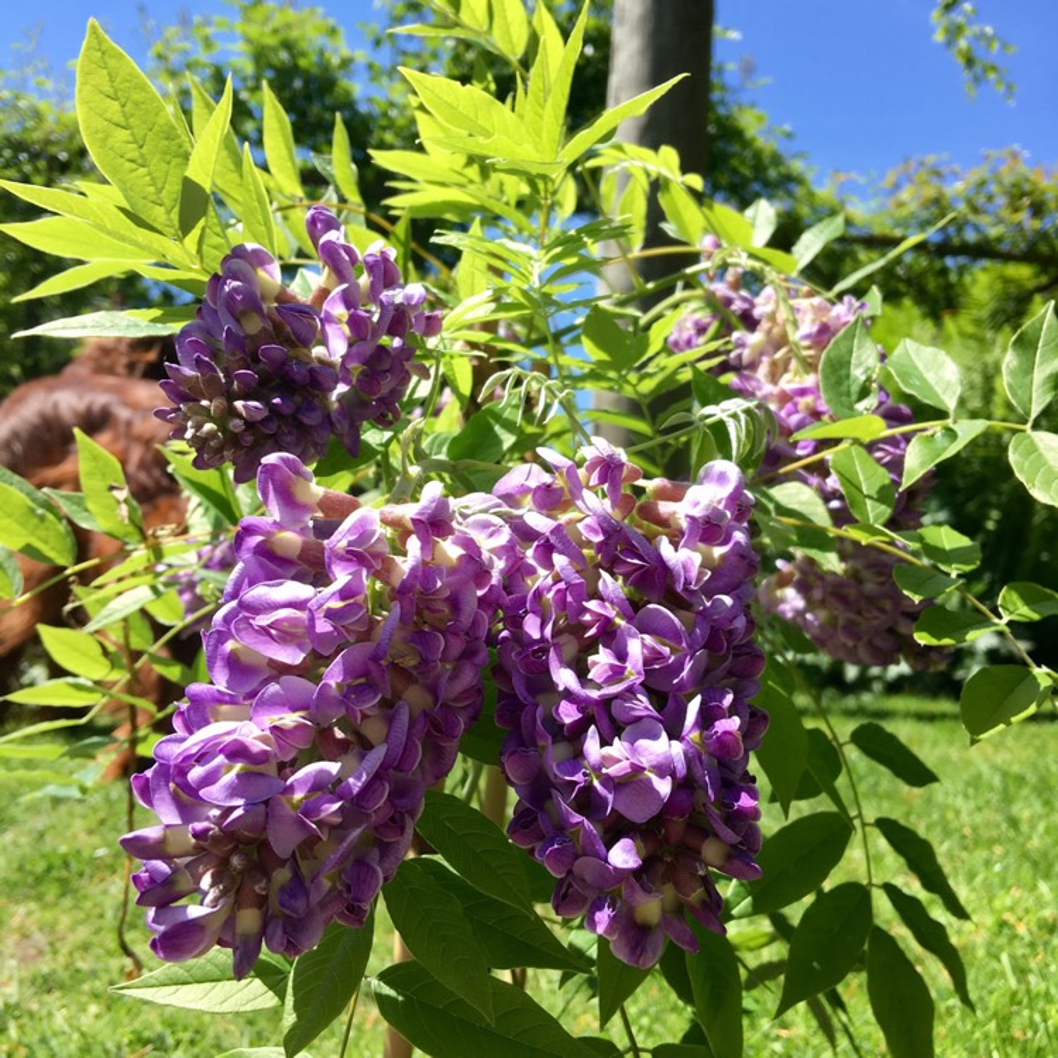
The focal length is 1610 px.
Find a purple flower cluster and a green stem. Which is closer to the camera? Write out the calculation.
Purple flower cluster: pixel (631, 694), depth ≈ 31.3 cm
Green stem: pixel (876, 439), depth ≈ 48.8 cm
Depths: 31.3 < 48.8
Closer to the camera: purple flower cluster
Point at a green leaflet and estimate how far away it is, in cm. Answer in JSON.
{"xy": [130, 131], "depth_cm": 35.8}
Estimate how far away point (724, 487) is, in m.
0.342
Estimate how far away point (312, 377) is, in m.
0.371
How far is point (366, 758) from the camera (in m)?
0.303
